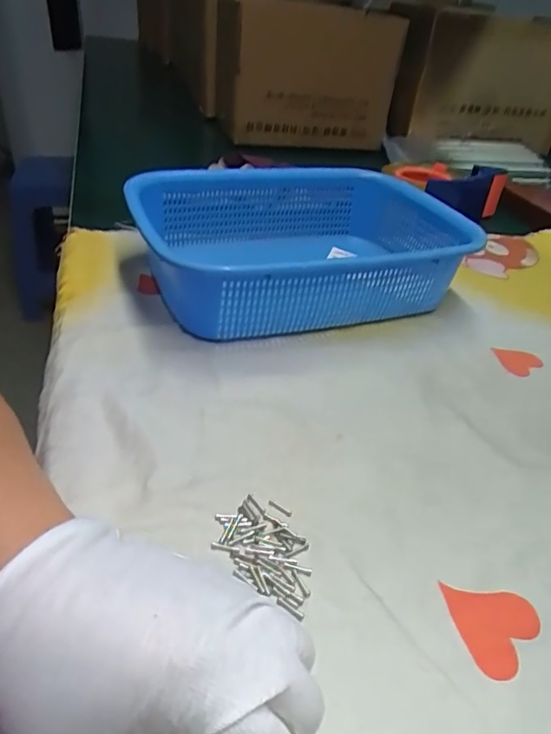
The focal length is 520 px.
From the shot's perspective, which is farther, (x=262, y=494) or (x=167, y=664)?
(x=262, y=494)

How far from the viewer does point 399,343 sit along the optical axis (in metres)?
0.43

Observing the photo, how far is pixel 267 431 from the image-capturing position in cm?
33.1

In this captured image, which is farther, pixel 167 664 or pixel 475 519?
pixel 475 519

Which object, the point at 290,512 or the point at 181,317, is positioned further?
the point at 181,317

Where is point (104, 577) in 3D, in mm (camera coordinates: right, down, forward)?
(-59, 72, 173)

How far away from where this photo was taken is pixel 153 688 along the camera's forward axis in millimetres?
148

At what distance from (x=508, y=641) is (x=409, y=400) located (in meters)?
0.17

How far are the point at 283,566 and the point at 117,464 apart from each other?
11.2 centimetres

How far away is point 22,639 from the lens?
0.16 metres

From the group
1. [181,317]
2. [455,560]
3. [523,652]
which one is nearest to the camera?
[523,652]

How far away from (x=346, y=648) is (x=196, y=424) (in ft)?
0.52

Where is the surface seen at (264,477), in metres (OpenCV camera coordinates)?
(-0.006, 0.064, 0.296)

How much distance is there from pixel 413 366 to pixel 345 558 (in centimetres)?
18.6

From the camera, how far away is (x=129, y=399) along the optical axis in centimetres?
33.9

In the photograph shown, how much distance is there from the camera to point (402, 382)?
0.38 metres

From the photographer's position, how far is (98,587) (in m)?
0.17

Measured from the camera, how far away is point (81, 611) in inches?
6.34

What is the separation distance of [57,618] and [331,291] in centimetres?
30.5

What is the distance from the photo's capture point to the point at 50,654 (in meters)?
0.15

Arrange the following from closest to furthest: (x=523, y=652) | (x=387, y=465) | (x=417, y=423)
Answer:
(x=523, y=652) < (x=387, y=465) < (x=417, y=423)

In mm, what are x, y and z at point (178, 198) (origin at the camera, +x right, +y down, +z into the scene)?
(-94, -163, 509)

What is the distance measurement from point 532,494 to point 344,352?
0.17 meters
